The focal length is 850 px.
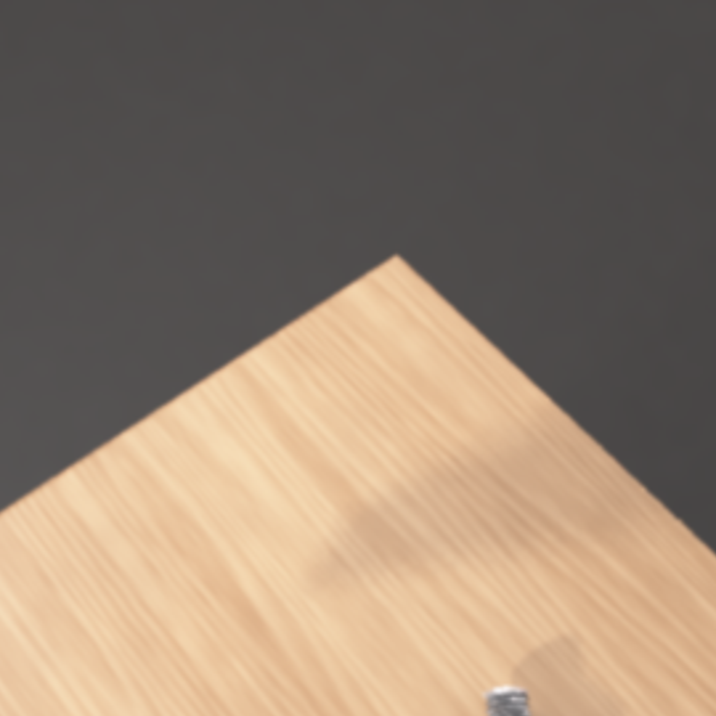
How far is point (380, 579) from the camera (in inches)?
9.65

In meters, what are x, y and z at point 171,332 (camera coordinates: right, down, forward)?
(-0.314, -0.041, 1.396)

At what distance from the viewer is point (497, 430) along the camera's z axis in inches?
11.15

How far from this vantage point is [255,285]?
1491 millimetres

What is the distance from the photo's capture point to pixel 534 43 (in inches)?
80.75

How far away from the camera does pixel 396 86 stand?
6.113 ft

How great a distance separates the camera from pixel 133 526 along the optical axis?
235 mm

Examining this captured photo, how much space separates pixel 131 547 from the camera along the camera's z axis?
0.760ft

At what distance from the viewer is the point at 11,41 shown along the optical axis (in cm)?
167.7

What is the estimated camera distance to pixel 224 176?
161.2cm
